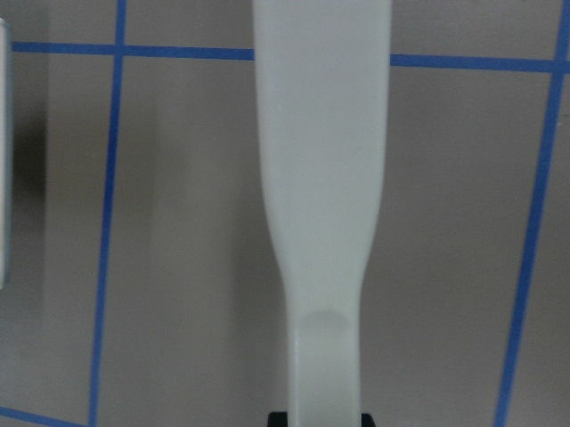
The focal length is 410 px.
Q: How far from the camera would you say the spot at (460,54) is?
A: about 34.3 cm
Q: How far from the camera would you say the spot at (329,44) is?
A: about 11.0 cm
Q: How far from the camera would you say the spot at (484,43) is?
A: about 34.0 cm
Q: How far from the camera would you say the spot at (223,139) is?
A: about 38.4 cm
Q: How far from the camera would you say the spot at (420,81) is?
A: about 35.1 cm
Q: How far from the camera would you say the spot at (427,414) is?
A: about 37.2 cm
